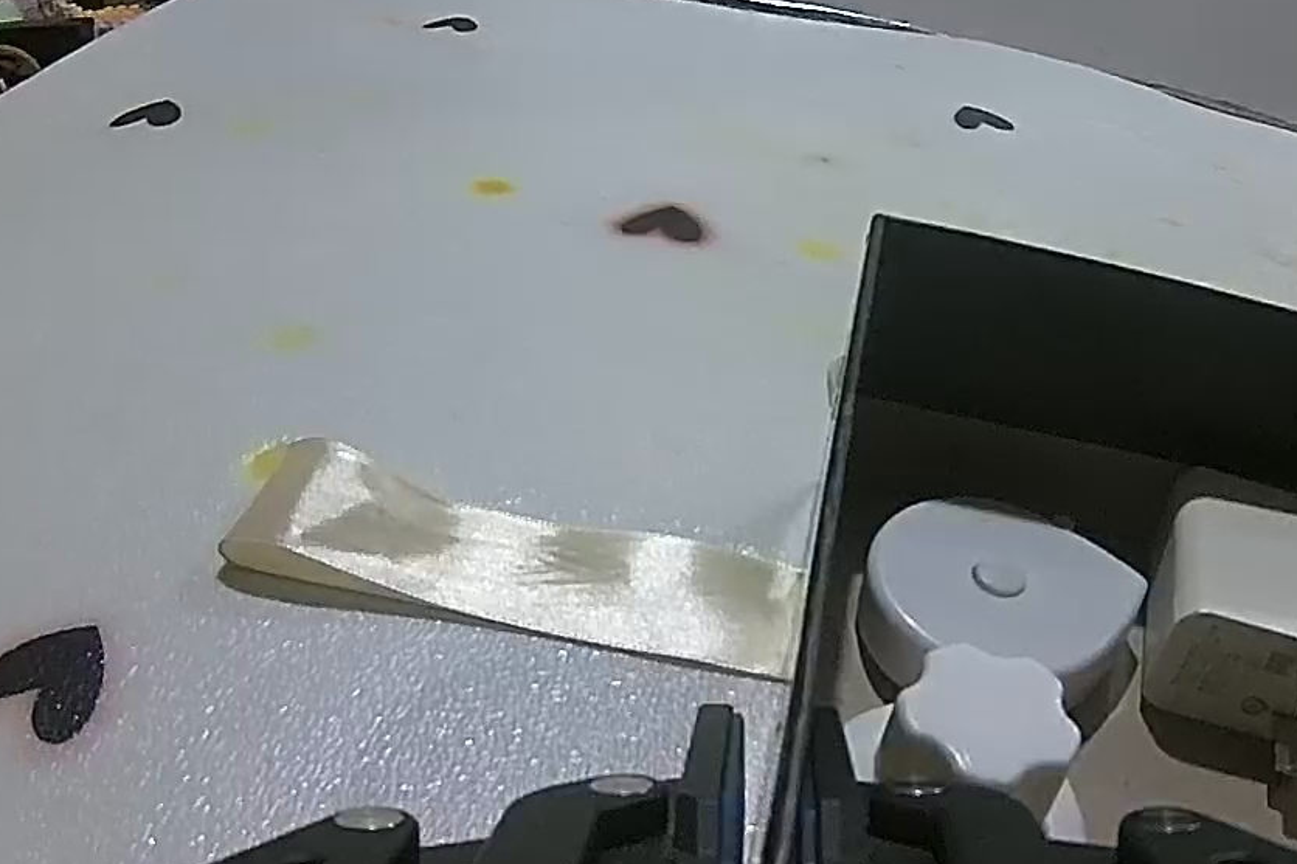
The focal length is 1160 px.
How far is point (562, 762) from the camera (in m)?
0.200
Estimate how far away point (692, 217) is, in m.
0.383
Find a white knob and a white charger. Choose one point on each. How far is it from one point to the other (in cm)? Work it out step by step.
White knob: pixel (973, 712), depth ≈ 17.3 cm
White charger: pixel (1258, 619), depth ≈ 21.2 cm
Offset across the image ≈ 6.5 cm
Depth offset = 21.2 − 17.3 = 3.9 cm
Straight-line distance = √(offset across the image² + depth offset²) = √(6.5² + 3.9²) = 7.6 cm
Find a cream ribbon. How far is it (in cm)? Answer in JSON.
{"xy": [508, 559], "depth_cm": 23.8}
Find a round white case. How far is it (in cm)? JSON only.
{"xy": [987, 591], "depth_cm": 22.5}
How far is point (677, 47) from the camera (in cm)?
53.0
